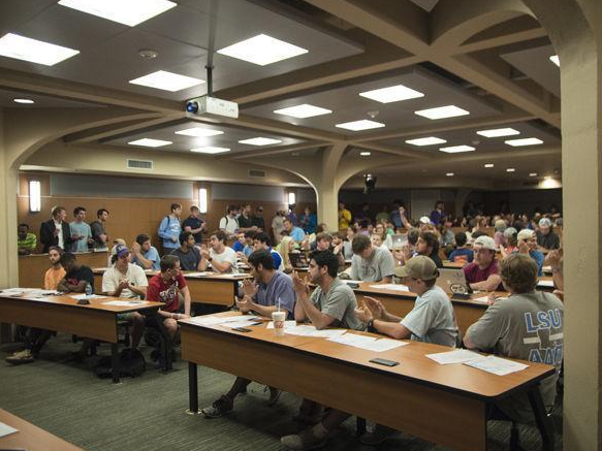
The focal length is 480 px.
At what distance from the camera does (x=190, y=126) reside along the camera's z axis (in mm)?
8014

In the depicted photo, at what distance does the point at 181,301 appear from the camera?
226 inches

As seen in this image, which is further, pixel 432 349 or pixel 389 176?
pixel 389 176

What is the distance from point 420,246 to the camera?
17.5 feet

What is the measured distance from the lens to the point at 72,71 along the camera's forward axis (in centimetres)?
505

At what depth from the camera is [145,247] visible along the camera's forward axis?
7580mm

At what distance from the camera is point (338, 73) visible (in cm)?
512

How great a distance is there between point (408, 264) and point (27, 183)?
370 inches

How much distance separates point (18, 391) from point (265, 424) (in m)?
2.64

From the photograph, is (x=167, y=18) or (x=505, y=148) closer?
(x=167, y=18)

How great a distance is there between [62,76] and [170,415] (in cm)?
375

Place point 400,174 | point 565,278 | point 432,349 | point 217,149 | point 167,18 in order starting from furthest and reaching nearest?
point 400,174 > point 217,149 > point 167,18 > point 432,349 > point 565,278

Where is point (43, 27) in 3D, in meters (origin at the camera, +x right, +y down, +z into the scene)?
(-2.06, -1.59, 3.85)

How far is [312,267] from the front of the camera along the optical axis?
12.1 feet

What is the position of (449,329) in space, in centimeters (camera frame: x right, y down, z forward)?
(99, 69, 322)

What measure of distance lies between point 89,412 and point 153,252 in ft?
13.6

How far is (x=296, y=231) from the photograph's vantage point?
10.4m

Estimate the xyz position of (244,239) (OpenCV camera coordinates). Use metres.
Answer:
(-1.00, 0.25, 8.49)

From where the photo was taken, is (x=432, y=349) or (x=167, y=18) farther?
(x=167, y=18)

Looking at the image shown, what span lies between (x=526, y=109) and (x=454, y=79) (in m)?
1.45

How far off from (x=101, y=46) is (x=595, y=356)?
14.5 feet

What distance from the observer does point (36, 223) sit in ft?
33.3

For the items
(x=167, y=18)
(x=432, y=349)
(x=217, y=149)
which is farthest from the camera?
(x=217, y=149)
